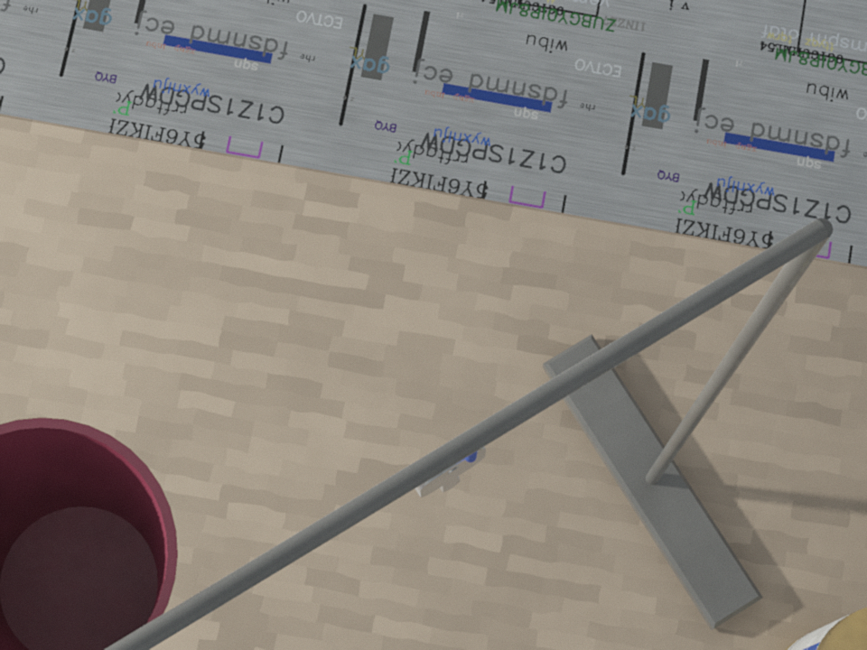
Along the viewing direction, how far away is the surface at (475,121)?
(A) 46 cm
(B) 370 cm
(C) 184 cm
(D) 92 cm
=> C
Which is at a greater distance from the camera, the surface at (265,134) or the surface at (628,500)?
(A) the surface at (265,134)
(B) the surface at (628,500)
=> A
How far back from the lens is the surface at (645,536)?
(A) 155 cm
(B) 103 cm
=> B
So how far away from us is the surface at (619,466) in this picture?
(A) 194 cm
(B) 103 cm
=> B
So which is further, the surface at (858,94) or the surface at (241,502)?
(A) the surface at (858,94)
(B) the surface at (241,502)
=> A
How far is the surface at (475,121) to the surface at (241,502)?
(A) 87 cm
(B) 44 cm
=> A
